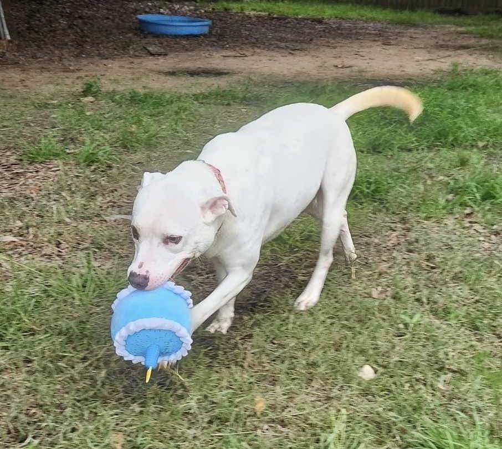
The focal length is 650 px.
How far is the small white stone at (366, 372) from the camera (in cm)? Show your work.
Opposite edges: (357, 374), (376, 374)
Real span ~ 7.8 cm
Span in the image = 376 - 357 = 19 px
Distance = focal length * real span / span in the image = 650 * 7.8 / 19 = 266.8 cm
